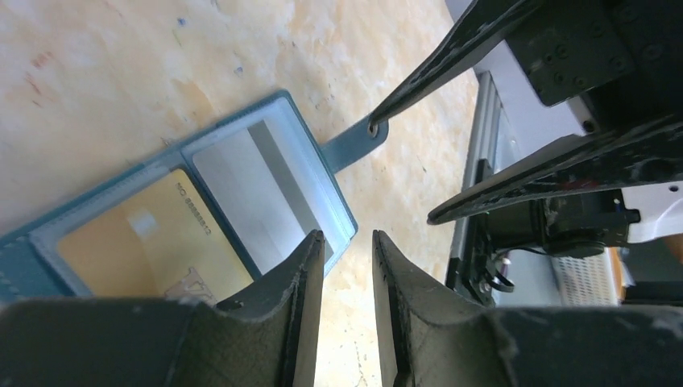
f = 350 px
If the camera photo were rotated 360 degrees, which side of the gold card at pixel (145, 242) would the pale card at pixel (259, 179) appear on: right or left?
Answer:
right
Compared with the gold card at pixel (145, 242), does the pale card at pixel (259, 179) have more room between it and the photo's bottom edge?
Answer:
yes
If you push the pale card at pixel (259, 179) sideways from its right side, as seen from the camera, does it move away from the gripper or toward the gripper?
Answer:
away from the gripper
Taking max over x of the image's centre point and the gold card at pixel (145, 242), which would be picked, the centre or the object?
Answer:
the centre
